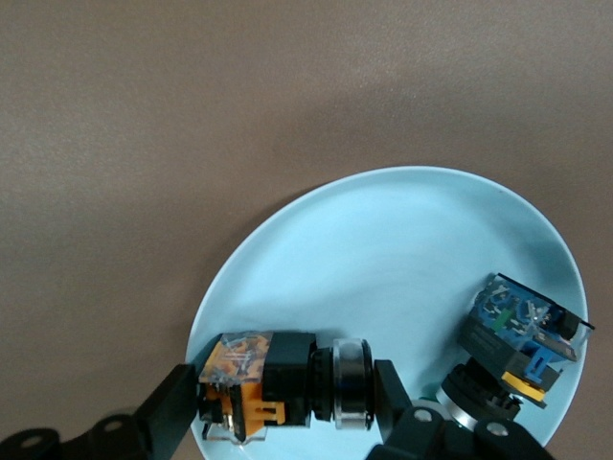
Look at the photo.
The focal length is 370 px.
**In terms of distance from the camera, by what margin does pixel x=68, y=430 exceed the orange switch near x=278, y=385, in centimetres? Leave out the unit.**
3.4

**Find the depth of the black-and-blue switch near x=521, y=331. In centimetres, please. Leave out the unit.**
15.6

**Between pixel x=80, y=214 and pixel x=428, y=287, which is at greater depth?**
pixel x=428, y=287

